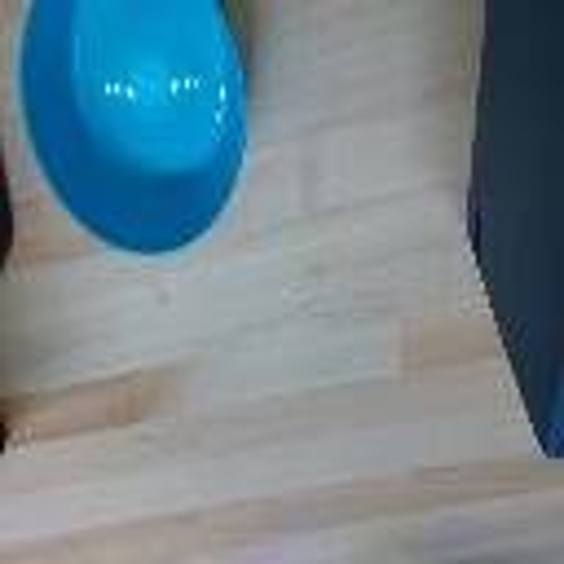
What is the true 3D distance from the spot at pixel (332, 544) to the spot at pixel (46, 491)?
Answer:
23.6 centimeters.
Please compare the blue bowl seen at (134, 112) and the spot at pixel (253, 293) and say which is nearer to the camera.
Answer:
The blue bowl seen at (134, 112).
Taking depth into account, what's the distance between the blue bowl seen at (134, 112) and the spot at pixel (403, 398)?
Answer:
24.3 centimeters.
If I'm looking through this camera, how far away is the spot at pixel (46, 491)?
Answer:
44.0 centimeters.
